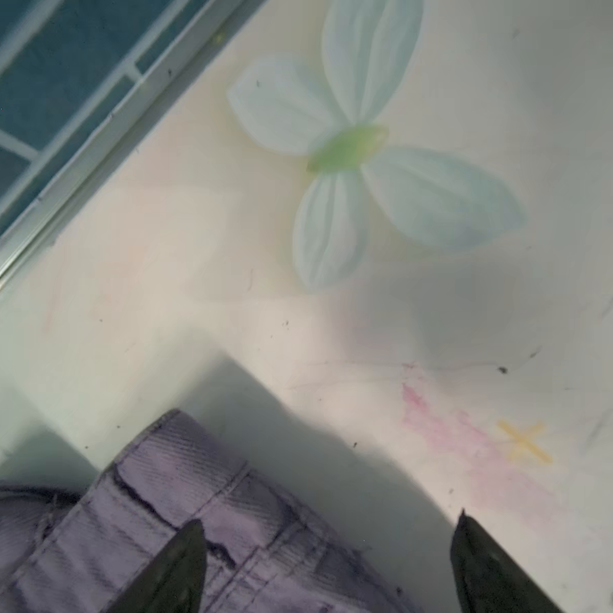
**Please state the horizontal and vertical adjustment that aligns the gripper's axis with the cloth at (28, 550).**
0.109 m to the left; 0.036 m down

**How far into the scene is the cloth at (28, 550), counting from the camera?**
0.123 m

